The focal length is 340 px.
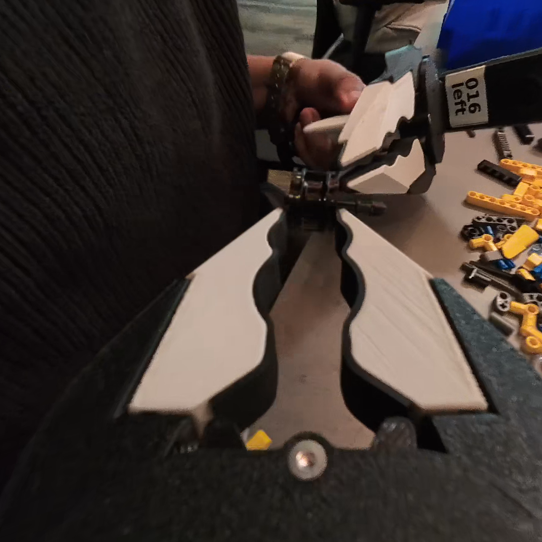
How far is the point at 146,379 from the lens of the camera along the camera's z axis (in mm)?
74

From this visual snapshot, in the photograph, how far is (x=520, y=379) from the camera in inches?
2.53

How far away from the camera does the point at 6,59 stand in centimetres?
13.7

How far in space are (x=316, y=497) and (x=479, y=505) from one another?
0.023 metres

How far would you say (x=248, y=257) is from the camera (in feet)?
0.345

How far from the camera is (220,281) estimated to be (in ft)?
0.320

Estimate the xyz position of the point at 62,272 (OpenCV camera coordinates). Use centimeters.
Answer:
(-9.8, -0.1, 17.9)

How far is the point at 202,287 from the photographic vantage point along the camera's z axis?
96mm

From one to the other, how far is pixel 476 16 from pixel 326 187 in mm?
389

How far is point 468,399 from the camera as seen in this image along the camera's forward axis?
0.063 metres

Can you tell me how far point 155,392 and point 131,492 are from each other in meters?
0.019

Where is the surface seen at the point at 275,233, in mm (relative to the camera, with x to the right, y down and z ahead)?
(2, -14, 118)

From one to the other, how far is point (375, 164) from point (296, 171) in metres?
0.043

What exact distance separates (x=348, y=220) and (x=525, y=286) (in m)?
0.172

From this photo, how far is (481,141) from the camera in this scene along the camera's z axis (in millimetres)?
314

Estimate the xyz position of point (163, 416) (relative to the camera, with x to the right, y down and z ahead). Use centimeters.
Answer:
(-1.9, 2.6, 6.8)

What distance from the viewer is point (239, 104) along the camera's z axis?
0.258 meters

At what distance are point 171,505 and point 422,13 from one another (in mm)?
1344
